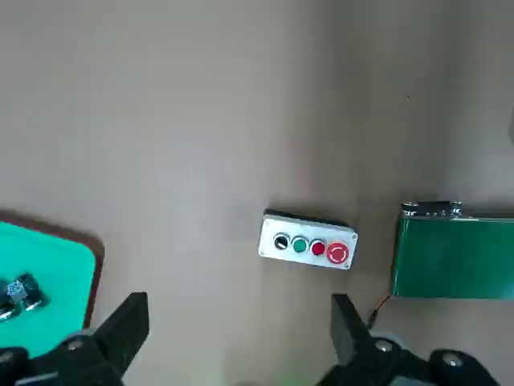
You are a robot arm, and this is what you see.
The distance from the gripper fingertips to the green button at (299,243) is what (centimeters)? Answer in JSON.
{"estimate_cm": 40.1}

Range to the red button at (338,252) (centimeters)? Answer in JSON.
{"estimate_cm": 54.3}

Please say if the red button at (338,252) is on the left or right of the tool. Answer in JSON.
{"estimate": "right"}

